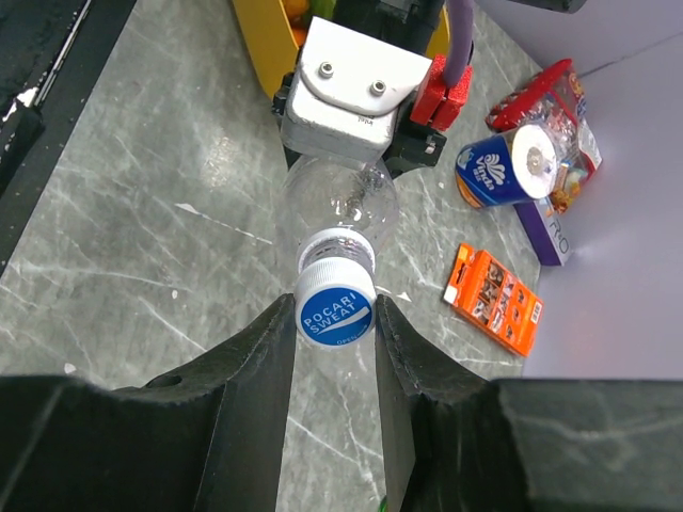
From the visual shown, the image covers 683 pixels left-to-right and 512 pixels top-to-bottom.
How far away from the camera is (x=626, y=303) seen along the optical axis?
0.631m

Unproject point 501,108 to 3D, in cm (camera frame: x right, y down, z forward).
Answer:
(25.0, -23.9, 68.7)

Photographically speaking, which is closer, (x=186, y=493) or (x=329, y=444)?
(x=186, y=493)

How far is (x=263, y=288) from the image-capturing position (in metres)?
0.464

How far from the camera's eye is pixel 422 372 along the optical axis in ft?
0.261

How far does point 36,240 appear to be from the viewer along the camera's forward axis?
1.167ft

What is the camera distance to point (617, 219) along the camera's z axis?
0.688m

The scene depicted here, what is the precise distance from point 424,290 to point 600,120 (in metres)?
0.501

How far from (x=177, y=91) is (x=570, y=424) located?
47.3 centimetres

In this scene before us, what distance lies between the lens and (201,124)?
0.436 m

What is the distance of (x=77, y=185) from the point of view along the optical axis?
1.226 feet

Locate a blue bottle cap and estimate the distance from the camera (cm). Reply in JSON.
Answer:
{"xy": [334, 308], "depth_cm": 13.9}

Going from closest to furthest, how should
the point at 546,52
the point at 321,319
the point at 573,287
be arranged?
the point at 321,319, the point at 573,287, the point at 546,52

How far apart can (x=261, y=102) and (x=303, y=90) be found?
1.147 feet

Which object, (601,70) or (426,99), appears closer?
(426,99)

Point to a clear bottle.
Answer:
(338, 203)

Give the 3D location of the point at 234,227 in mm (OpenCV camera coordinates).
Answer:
(-123, -28, 449)

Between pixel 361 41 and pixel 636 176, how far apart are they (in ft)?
2.334

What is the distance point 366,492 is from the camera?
20.69 inches
